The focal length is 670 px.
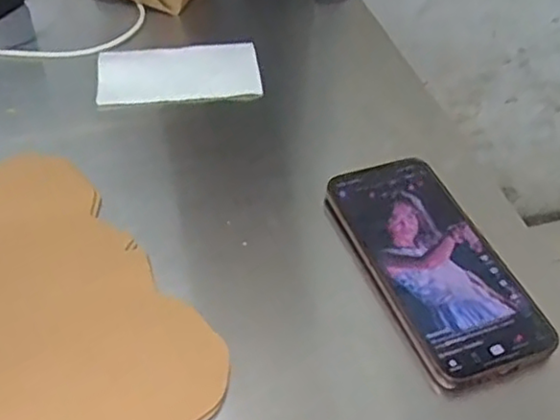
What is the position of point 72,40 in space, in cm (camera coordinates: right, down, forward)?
(-20.7, -16.9, 66.3)

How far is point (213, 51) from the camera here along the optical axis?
58.3 centimetres

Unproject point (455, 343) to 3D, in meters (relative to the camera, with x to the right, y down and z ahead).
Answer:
(0.098, 0.075, 0.382)

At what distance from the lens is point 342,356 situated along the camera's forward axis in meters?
0.96

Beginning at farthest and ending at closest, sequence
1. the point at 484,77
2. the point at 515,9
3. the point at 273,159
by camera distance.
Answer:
1. the point at 484,77
2. the point at 515,9
3. the point at 273,159

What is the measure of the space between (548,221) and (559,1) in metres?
0.57

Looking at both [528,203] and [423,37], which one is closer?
[423,37]

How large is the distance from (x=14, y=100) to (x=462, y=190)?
944mm

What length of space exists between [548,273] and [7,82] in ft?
4.10

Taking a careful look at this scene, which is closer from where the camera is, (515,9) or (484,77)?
(515,9)

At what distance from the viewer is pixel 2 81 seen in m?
0.66

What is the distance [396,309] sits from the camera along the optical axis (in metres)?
0.40

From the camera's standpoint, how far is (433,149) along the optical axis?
4.260ft

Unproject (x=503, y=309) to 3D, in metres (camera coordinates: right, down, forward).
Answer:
(0.132, 0.058, 0.401)

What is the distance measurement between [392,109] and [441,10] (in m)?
0.19

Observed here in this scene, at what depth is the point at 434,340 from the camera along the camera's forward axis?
1.255 feet

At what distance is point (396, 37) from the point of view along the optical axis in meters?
1.12

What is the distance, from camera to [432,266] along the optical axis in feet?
1.38

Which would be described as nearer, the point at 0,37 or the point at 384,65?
the point at 0,37

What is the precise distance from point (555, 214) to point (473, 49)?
0.55 meters

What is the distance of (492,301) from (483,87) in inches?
35.65

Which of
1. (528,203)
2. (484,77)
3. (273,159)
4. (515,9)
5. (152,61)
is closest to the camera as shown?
(152,61)

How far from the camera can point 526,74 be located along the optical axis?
4.115ft
